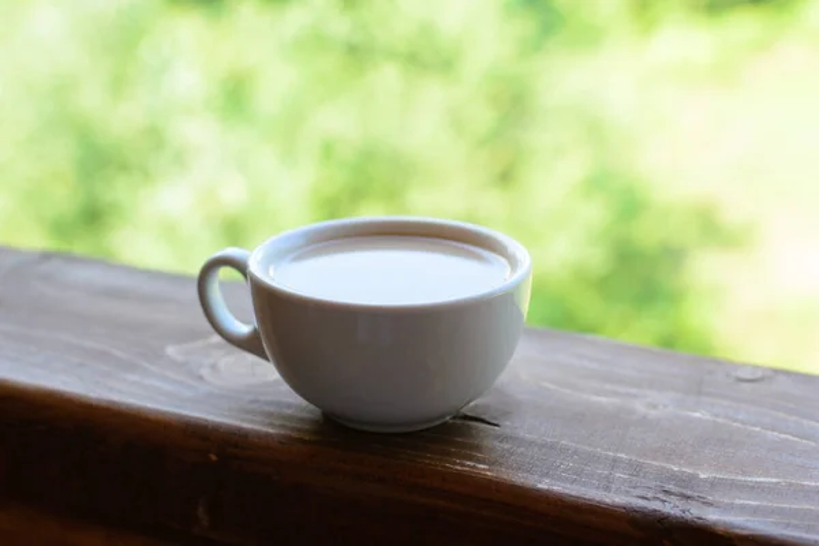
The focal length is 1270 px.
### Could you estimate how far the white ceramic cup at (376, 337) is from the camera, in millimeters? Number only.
412

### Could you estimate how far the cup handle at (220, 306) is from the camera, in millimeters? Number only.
478

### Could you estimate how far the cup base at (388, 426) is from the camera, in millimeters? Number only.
445

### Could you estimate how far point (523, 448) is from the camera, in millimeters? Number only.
445

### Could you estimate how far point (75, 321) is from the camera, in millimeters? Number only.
541

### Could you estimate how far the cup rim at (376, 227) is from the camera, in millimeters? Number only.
489

